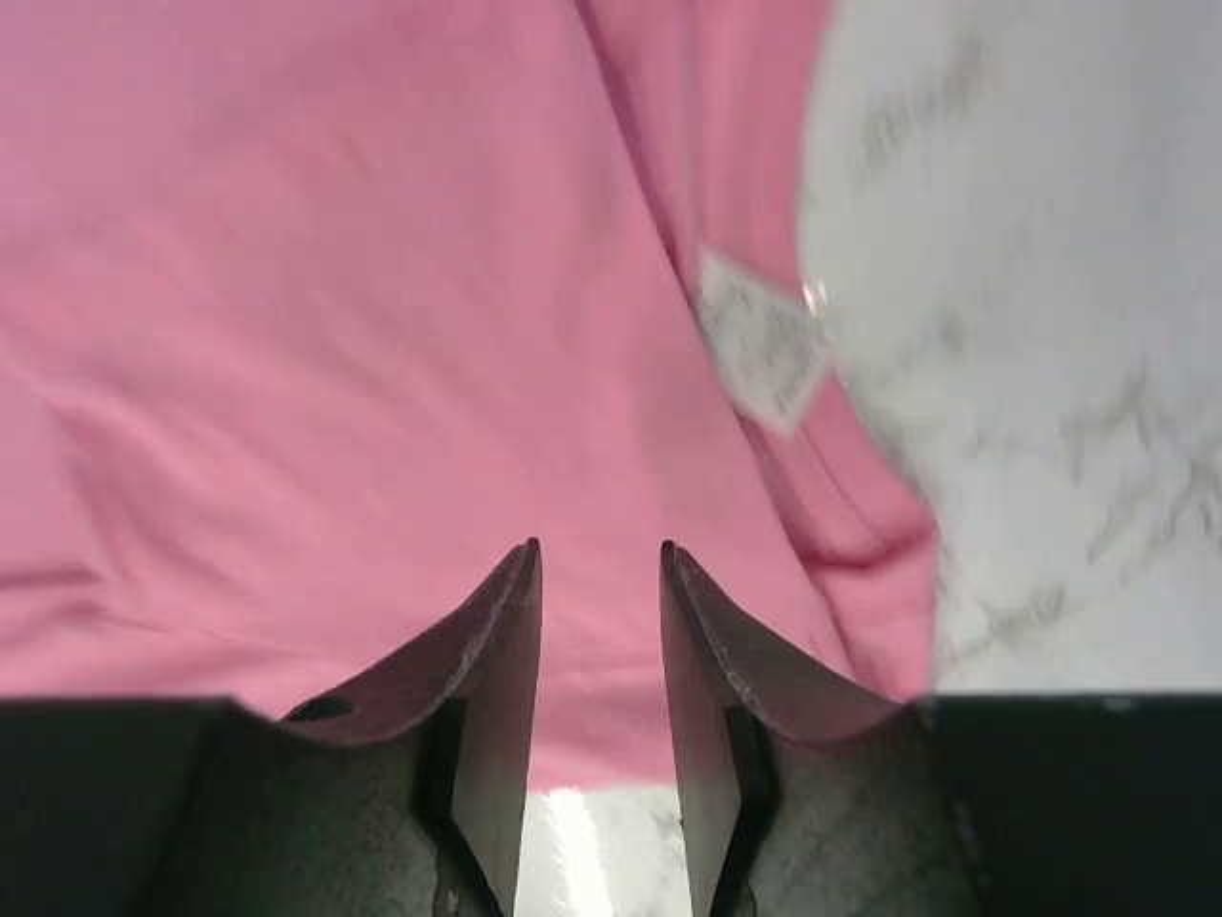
Q: Which side, right or left, should the arm veer to deliberately nudge the pink cloth at (350, 333)?
(a) right (b) left
A: b
Q: Moving sideways, through which edge could the pink cloth at (350, 333) leave the frame after the shorter trip: left or right?
(a) right (b) left
A: b
